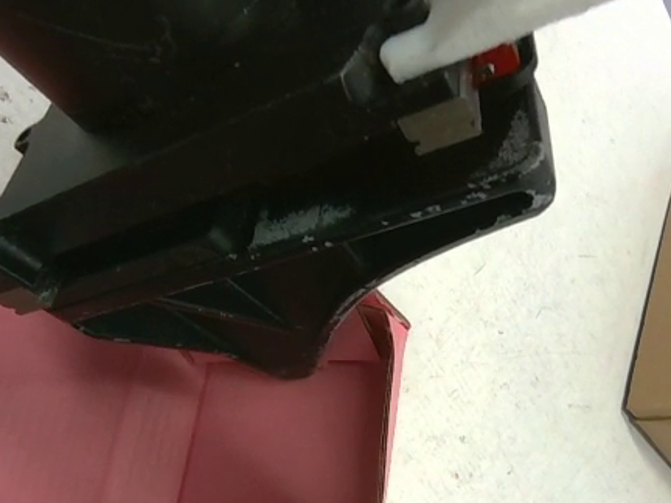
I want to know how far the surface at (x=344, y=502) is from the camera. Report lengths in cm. 15.3 centimeters.
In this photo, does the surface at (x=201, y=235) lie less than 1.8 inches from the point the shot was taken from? Nope.
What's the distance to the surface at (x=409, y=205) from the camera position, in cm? 9.3 centimeters.
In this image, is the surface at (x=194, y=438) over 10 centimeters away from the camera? Yep.
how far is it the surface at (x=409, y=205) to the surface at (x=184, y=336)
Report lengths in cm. 8.7 centimeters.
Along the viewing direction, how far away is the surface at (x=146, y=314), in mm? 145 millimeters.
